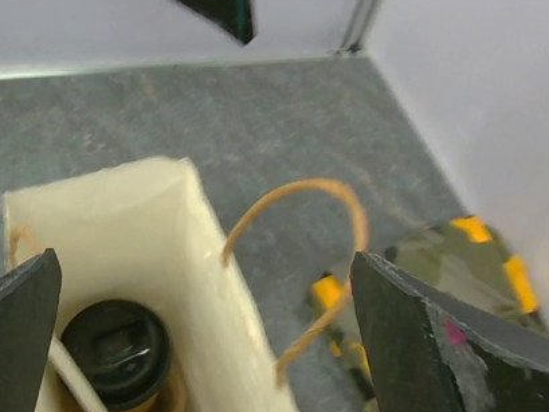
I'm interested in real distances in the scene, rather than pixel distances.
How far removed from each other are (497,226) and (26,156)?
0.603 metres

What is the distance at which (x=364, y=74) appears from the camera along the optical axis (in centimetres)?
86.7

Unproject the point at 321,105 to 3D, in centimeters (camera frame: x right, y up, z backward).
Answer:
(6.8, 15.1, -80.0)

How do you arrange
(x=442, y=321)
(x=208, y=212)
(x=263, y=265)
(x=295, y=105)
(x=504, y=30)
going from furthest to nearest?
(x=295, y=105)
(x=504, y=30)
(x=263, y=265)
(x=208, y=212)
(x=442, y=321)

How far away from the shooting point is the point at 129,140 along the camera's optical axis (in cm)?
67.6

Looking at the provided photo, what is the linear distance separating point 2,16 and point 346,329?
0.631m

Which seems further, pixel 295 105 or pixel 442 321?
pixel 295 105

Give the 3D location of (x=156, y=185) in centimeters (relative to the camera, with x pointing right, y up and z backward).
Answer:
(-7.5, 1.3, -32.7)

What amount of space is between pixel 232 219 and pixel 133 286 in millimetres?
260

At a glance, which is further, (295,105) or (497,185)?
(295,105)

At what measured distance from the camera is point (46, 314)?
13.2cm

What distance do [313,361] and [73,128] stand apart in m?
0.419

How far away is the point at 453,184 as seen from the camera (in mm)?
755

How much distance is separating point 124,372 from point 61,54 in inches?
23.34

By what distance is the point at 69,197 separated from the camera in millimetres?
297

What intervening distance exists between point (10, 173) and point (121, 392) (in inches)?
14.21

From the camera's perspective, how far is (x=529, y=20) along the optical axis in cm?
62.2

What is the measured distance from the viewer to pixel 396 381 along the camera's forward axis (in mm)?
122

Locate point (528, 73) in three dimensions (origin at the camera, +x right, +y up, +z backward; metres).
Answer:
(0.288, 0.153, -0.633)

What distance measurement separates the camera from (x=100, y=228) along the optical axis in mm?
325

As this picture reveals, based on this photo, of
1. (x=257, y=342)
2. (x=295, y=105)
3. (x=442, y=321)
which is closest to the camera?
(x=442, y=321)

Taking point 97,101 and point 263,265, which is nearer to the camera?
point 263,265

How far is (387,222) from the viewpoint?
27.14 inches
